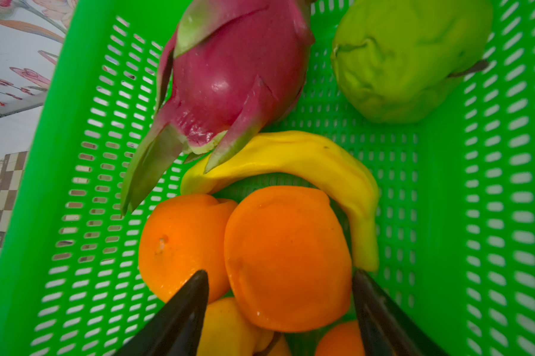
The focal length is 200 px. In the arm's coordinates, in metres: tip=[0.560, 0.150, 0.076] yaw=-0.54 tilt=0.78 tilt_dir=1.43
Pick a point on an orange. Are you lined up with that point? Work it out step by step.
Orange: pixel (287, 256)
Going straight down, the gripper lands at: (279, 279)
Gap right in the picture: about 0.005 m
Gap up in the picture: about 0.010 m
Picture right, in the arm's axes = (cos(yaw), sin(yaw)) = (cos(-0.54), sin(-0.54)) = (0.858, -0.514)
Picture up, in the arm's axes = (-sin(yaw), cos(yaw)) = (0.514, 0.858)
Move = gap right * picture right + gap up * picture up = 0.005 * (0.858, -0.514) + 0.010 * (0.514, 0.858) = (0.009, 0.006) m
Target = tip + move = (0.560, 0.150) + (0.009, 0.006) = (0.569, 0.156) m
Length of the move = sqrt(0.009^2 + 0.006^2) = 0.011 m
Lined up (within 0.02 m)? 0.011 < 0.02, so yes
